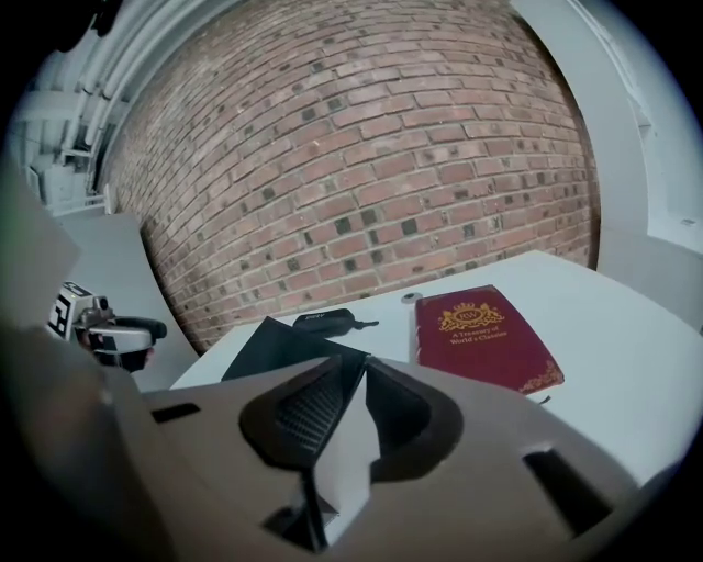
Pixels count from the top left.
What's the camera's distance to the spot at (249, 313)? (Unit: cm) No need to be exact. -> 60 cm
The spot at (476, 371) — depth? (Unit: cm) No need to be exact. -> 14 cm
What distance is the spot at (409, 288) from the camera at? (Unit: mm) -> 475 mm
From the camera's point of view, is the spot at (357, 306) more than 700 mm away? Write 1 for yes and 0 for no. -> 0
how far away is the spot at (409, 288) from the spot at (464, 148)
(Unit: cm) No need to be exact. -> 44 cm
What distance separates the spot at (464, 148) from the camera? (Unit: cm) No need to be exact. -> 35 cm
